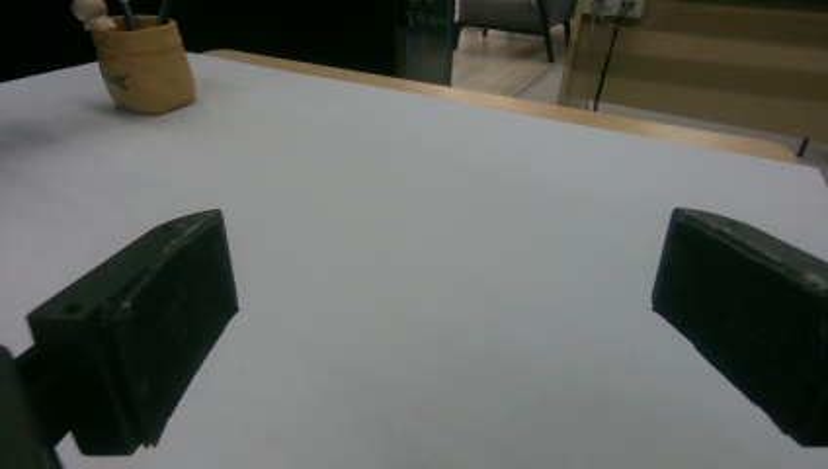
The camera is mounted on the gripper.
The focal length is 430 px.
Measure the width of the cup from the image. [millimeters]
81 mm
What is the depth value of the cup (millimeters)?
389 mm
